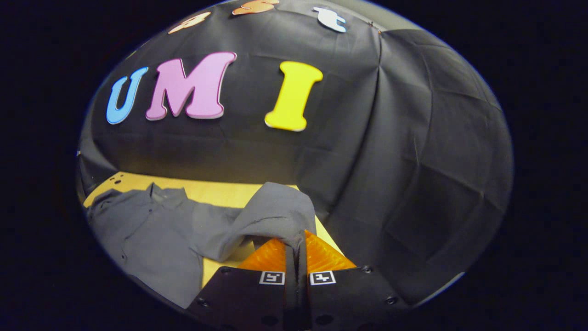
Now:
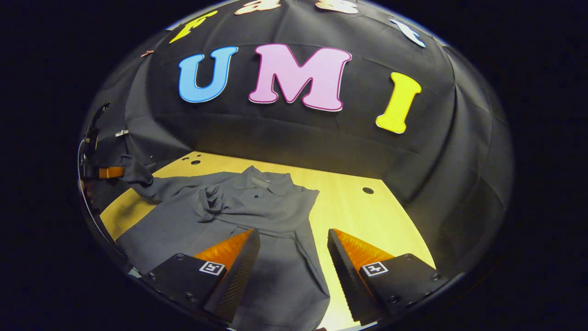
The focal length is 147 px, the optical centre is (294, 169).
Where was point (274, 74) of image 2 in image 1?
[164, 90]
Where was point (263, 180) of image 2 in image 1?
[161, 195]
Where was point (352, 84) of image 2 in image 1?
[235, 85]
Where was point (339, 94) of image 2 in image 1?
[220, 97]
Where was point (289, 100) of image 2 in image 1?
[175, 113]
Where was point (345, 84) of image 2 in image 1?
[226, 86]
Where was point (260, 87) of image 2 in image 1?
[153, 103]
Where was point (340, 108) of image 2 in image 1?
[221, 113]
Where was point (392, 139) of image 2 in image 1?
[292, 138]
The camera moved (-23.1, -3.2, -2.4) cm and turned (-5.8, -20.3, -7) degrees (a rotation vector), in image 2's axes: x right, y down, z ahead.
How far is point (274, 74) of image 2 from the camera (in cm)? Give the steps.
Same point in image 1: (164, 90)
Lens distortion: too large to triangulate
Depth by eye ~ 42.8 cm
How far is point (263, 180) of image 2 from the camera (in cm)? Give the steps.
Same point in image 1: (161, 195)
Lens distortion: too large to triangulate
Depth by eye ~ 54.2 cm
